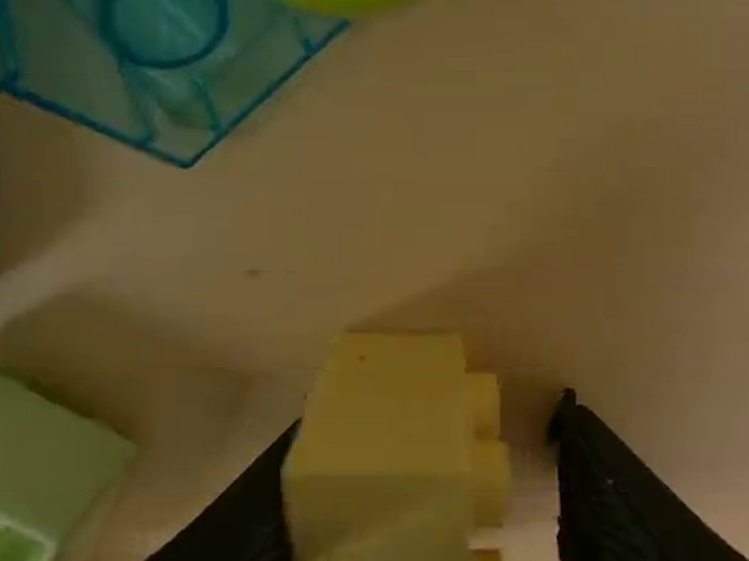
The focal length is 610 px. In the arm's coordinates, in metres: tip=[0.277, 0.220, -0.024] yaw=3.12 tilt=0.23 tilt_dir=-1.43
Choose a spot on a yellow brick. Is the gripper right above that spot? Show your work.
Yellow brick: pixel (382, 460)
Where the gripper would land: (444, 432)
Gap right in the picture ≈ -0.005 m
Gap up in the picture ≈ 0.017 m, after correcting for the viewing angle (in raw pixels, the point is below the landing spot)
Picture right, in the arm's axes = (cos(yaw), sin(yaw)) = (cos(3.12), sin(3.12)) = (-1.000, 0.022)
Picture up, in the arm's axes = (-sin(yaw), cos(yaw)) = (-0.022, -1.000)
Move = gap right · picture right + gap up · picture up = -0.005 · (-1.000, 0.022) + 0.017 · (-0.022, -1.000) = (0.005, -0.017) m
Goal = tip + move = (0.277, 0.220) + (0.005, -0.017) = (0.282, 0.203) m
Distance to move = √(0.005² + (-0.017)²) = 0.018 m
Lined up (within 0.02 m)? 0.018 < 0.02, so yes
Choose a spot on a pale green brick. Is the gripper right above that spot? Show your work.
Pale green brick: pixel (21, 460)
Where the gripper would land: (444, 432)
Gap right in the picture ≈ -0.058 m
Gap up in the picture ≈ 0.005 m, after correcting for the viewing angle (in raw pixels, the point is below the landing spot)
Picture right, in the arm's axes = (cos(yaw), sin(yaw)) = (cos(3.12), sin(3.12)) = (-1.000, 0.022)
Picture up, in the arm's axes = (-sin(yaw), cos(yaw)) = (-0.022, -1.000)
Move = gap right · picture right + gap up · picture up = -0.058 · (-1.000, 0.022) + 0.005 · (-0.022, -1.000) = (0.058, -0.006) m
Goal = tip + move = (0.277, 0.220) + (0.058, -0.006) = (0.335, 0.214) m
Distance to move = √(0.058² + (-0.006)²) = 0.058 m
Lined up (within 0.02 m)? 0.058 ≥ 0.02, so no
